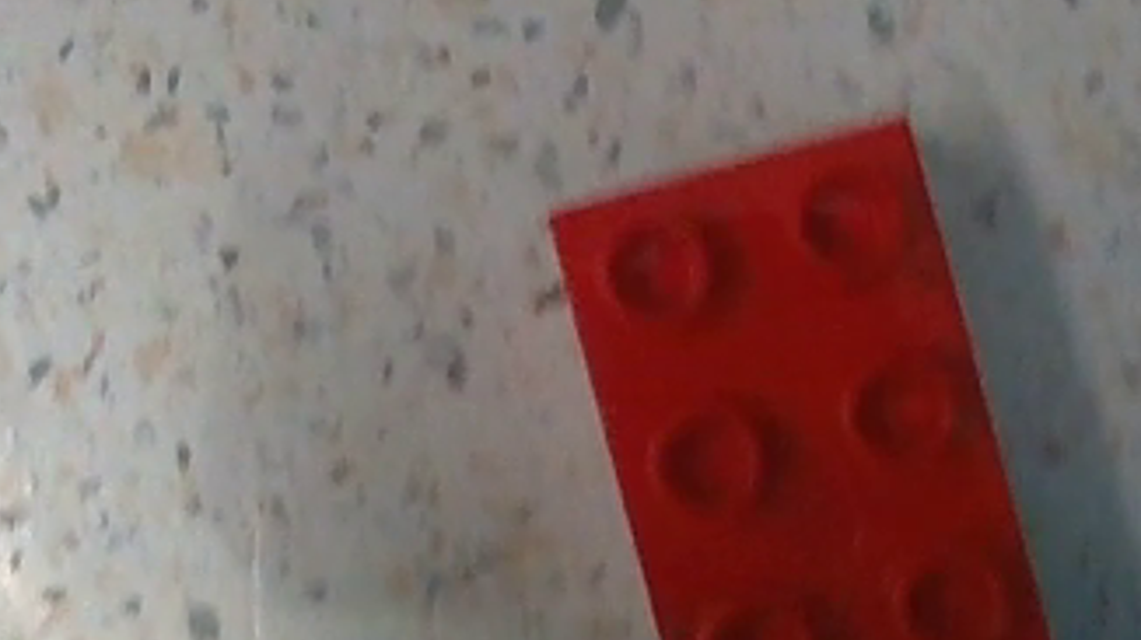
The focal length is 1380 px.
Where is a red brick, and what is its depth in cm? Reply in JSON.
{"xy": [824, 519], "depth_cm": 11.4}
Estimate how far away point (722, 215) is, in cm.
11.5
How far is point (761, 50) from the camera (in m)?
0.134
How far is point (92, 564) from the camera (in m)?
0.139
